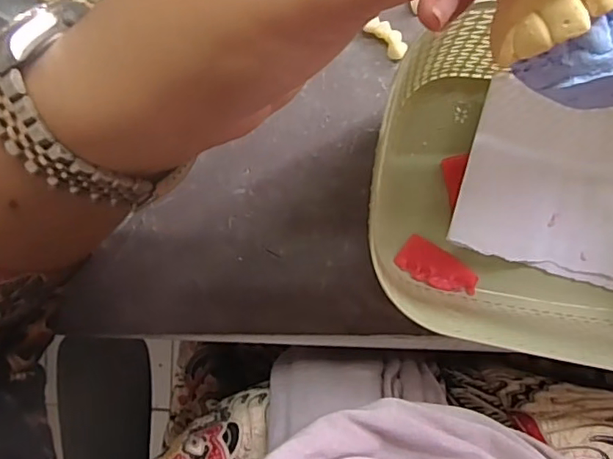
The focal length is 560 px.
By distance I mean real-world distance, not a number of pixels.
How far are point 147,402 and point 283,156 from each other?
24.3 centimetres

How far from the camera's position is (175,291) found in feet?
0.92

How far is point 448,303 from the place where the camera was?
244 mm

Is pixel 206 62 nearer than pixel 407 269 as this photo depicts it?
Yes

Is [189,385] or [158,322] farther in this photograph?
[189,385]

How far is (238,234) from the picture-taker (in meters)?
0.28

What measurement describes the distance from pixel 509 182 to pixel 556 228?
0.104 feet

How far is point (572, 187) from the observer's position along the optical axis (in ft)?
0.86

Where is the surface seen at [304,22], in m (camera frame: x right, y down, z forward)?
(0.000, -0.044, 0.117)

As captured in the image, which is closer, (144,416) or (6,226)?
(6,226)

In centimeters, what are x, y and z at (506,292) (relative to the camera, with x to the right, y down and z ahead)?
(9.6, 3.1, 26.7)

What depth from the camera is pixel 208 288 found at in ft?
0.92

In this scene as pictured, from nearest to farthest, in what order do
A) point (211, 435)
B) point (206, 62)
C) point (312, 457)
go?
point (206, 62), point (312, 457), point (211, 435)

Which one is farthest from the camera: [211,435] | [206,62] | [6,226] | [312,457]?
[211,435]

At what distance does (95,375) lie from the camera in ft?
1.37

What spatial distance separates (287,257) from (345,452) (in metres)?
0.11

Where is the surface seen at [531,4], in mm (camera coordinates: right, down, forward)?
(48, -48, 119)

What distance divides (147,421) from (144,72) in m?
0.35

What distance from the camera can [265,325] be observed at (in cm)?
27.8

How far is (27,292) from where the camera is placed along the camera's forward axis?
203 mm

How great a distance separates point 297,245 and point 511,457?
0.13 m

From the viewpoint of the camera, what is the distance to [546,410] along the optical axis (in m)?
0.24

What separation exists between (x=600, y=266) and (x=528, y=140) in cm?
7.0
